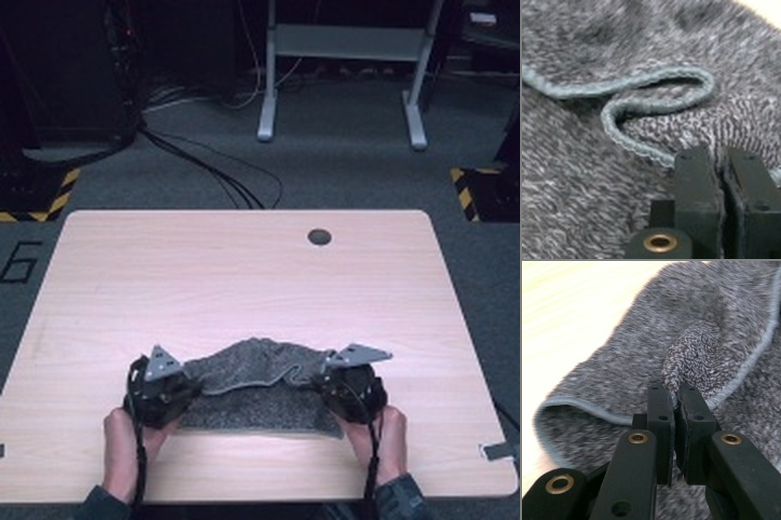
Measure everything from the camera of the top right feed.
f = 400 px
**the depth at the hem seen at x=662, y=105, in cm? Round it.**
15 centimetres

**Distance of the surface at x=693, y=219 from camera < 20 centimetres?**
yes

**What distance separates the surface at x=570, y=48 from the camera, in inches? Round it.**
7 inches

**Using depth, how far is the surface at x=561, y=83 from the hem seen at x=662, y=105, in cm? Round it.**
4 centimetres

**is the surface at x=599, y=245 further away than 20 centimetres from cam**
no

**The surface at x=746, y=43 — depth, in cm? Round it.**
18 centimetres

